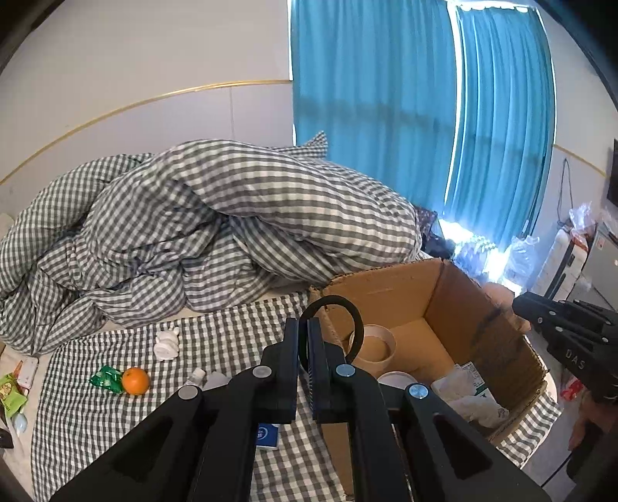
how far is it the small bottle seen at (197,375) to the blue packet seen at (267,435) 16.5cm
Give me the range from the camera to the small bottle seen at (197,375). 35.5cm
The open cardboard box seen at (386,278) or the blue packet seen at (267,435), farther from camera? The open cardboard box
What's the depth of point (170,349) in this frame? 38.2cm
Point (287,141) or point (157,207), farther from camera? Point (287,141)
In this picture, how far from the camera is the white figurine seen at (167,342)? 38.7cm
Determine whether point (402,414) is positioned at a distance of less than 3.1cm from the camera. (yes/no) No
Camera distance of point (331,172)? 37.8cm
